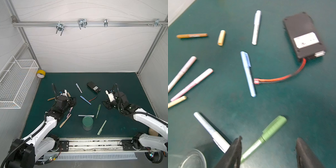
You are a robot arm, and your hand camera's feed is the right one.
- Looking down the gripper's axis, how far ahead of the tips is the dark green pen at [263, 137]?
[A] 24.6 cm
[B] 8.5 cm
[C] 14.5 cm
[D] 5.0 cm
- [B]
